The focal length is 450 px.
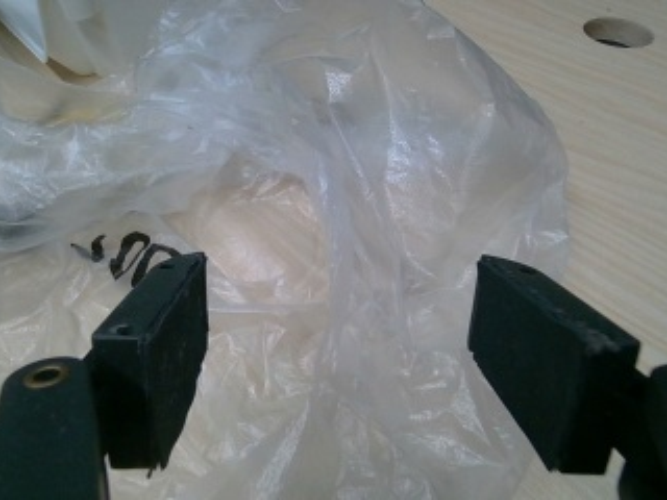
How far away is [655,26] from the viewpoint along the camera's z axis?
0.379 meters

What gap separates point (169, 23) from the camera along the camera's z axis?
0.233m

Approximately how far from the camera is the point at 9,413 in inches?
2.16

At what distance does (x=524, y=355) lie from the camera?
8.5 centimetres

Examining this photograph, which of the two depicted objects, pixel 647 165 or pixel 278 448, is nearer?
pixel 278 448

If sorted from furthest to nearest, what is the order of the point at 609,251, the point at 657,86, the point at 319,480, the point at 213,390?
the point at 657,86
the point at 609,251
the point at 213,390
the point at 319,480

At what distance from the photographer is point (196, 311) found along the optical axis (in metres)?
0.092

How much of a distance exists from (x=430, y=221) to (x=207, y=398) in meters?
0.121

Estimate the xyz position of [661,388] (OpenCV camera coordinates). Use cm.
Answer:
(4.5, 1.9, 6.5)

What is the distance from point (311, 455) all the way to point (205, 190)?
5.99 inches

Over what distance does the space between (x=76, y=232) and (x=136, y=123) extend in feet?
0.194

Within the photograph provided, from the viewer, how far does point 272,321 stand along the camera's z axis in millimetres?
199

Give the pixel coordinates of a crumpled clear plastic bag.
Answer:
[251, 196]

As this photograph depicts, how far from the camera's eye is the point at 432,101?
19.3 centimetres

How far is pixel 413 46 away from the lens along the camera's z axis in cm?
18.6

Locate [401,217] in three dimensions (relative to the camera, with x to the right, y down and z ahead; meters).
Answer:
(0.029, -0.014, 0.205)

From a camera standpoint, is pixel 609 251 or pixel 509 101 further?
pixel 609 251

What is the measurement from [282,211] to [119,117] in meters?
0.093
